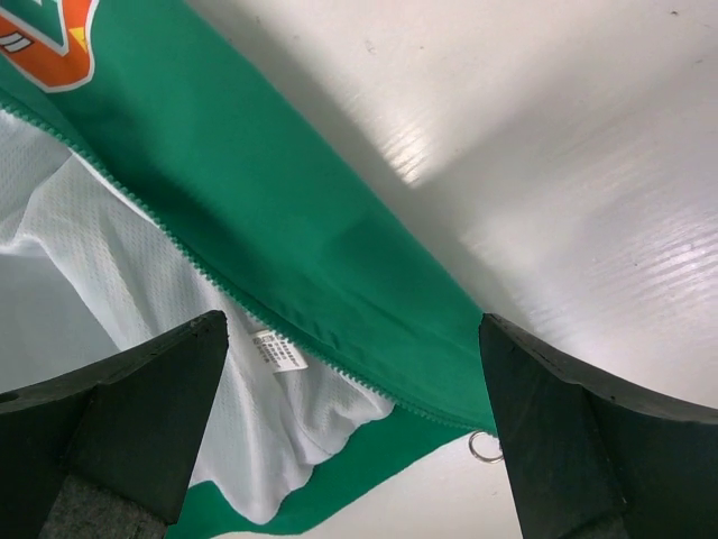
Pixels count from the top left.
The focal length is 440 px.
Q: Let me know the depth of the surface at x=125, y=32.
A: 18.8 cm
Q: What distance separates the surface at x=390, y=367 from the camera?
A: 20.4 cm
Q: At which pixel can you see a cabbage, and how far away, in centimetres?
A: This image doesn't seem to have a cabbage in it.
